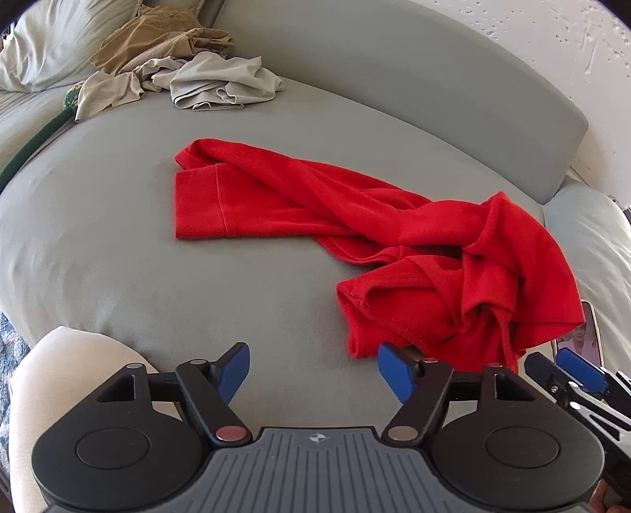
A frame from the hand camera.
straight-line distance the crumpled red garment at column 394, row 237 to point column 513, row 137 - 43.8 cm
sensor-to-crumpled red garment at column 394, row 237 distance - 25.5 cm
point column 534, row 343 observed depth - 22.1 cm
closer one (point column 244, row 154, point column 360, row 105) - point column 244, row 154
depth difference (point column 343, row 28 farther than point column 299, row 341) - 22.2 cm
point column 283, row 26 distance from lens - 44.6 cm
